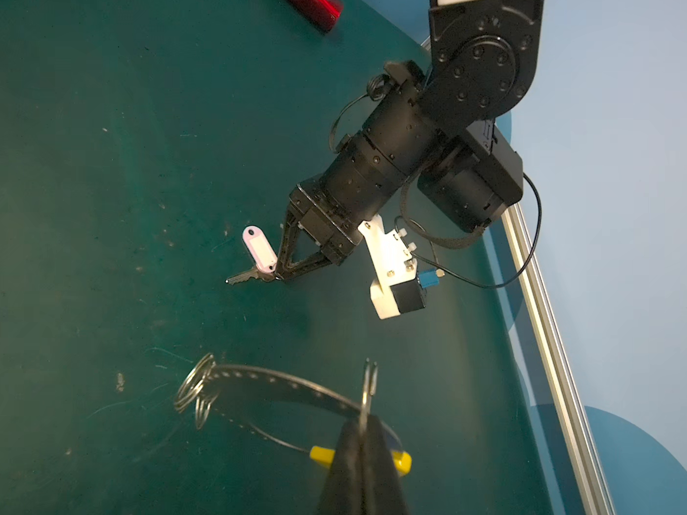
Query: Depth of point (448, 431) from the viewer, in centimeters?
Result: Looks like 41.7 centimeters.
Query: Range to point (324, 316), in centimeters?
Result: It's roughly 35.6 centimeters from the lens.
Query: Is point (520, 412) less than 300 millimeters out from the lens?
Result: No
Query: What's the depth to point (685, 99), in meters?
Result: I'd estimate 0.443 meters.
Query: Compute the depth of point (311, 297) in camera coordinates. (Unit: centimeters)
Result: Estimated at 35.2 centimeters.
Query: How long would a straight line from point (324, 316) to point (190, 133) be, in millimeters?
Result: Approximately 217 millimeters.
